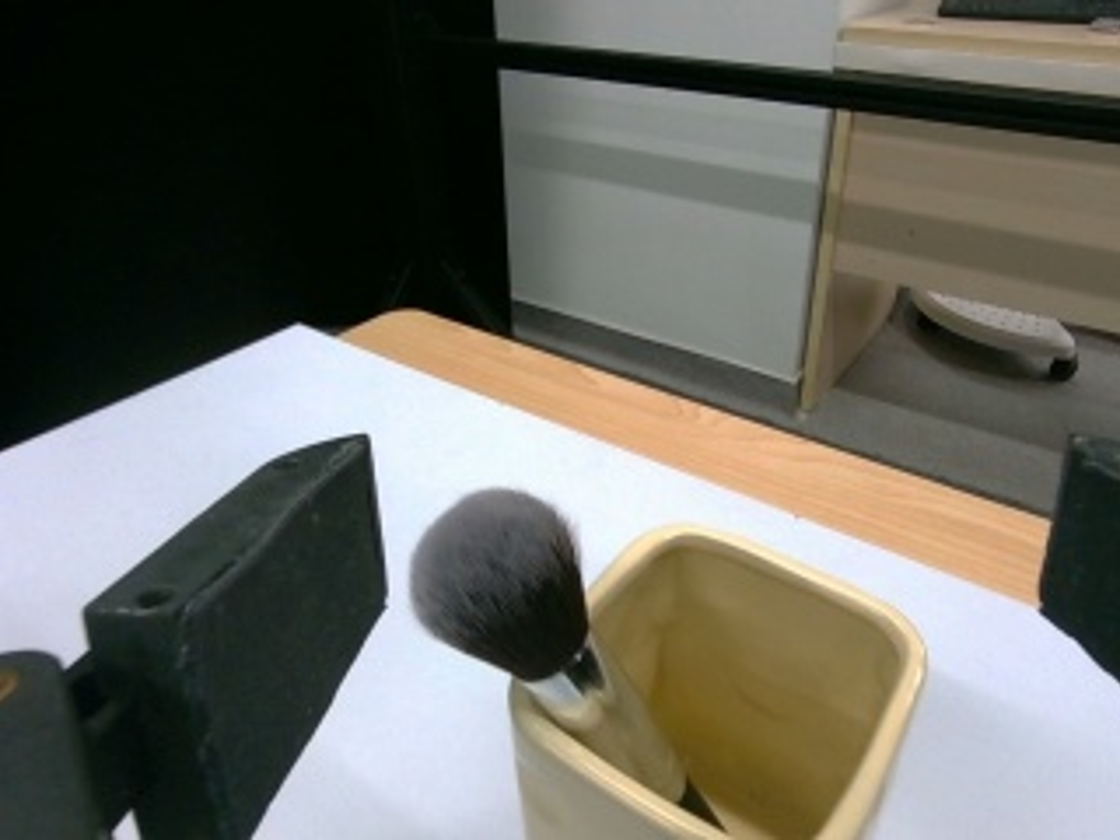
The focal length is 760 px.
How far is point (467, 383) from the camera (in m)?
0.535
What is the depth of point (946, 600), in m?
0.339
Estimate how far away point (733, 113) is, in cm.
136.2
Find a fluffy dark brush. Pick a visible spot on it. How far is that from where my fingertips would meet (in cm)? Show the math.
Where the fingertips would meet: pixel (706, 463), depth ≈ 11.2 cm
Fluffy dark brush: pixel (495, 568), depth ≈ 14.5 cm
Forward = object depth - fingertip depth = 14.5 - 11.2 = 3.3 cm
Right of the fingertips ≈ -3.8 cm
Down from the fingertips ≈ 2.2 cm
Distance = √(forward² + right² + down²) = √(3.3² + (-3.8)² + 2.2²) = 5.5 cm
